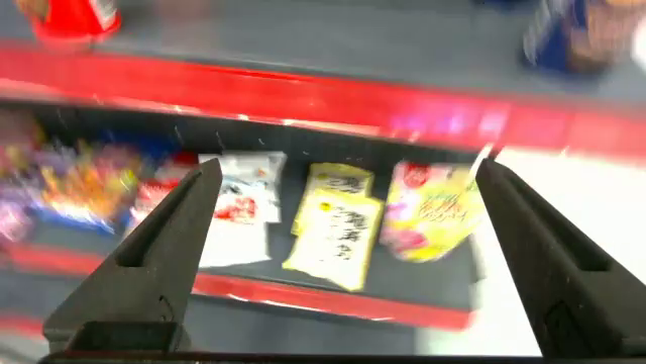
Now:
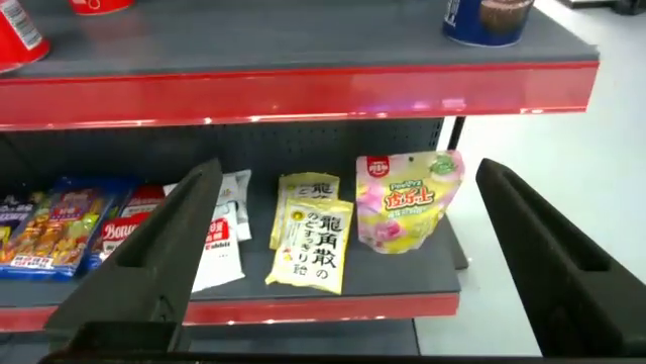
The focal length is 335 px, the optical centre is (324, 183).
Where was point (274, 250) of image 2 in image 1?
[295, 237]
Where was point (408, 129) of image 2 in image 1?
hidden
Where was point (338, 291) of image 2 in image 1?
[353, 288]
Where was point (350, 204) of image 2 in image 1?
[378, 205]
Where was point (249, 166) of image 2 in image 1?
[283, 148]
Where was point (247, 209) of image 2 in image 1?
[279, 192]
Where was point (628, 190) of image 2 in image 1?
out of view
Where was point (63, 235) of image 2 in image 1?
[100, 184]
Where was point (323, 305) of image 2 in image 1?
[334, 299]
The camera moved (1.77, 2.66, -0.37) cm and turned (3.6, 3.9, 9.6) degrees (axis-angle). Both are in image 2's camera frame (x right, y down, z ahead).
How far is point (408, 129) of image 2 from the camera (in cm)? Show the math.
Same point in image 1: hidden, so can't triangulate
Depth by eye ≈ 69.8 cm
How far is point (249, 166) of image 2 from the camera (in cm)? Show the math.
Same point in image 1: (283, 148)
Lens distortion: small
Corrected for the turn = (283, 148) rotated by (-3.6, -3.9, -9.6) degrees = (256, 178)
Disparity in y = 178 − 166 = 12 px
Pixels from centre = 178 − 183 = -5 px
Depth = (focal length × move down − pixels from centre × move ahead) ÷ disparity = (335 × 2.66 − (-5) × (-0.37)) ÷ 12 = (891.1 − 1.85) ÷ 12 = 889.25 ÷ 12 = 74.1 cm
